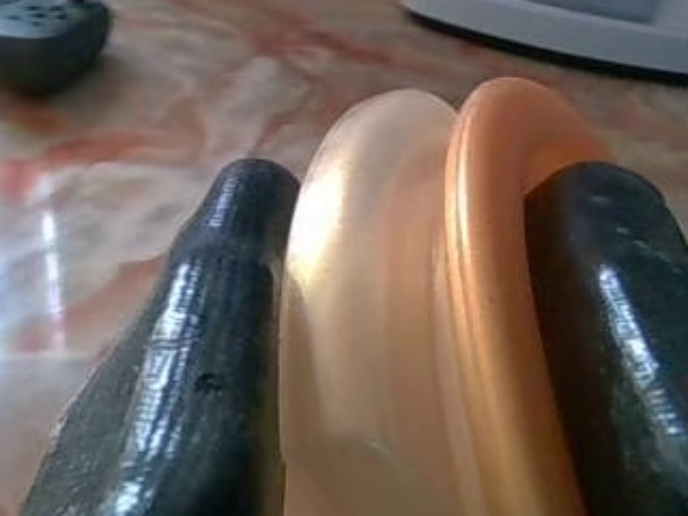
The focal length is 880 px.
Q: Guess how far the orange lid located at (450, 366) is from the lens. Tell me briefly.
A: The z-distance from the camera to the orange lid located at (450, 366) is 75 millimeters.
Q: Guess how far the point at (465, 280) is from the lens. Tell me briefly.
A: The z-distance from the camera to the point at (465, 280) is 75 millimeters.
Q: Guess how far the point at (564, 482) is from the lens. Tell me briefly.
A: The z-distance from the camera to the point at (564, 482) is 67 millimeters.
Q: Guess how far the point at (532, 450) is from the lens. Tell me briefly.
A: The z-distance from the camera to the point at (532, 450) is 68 millimeters.
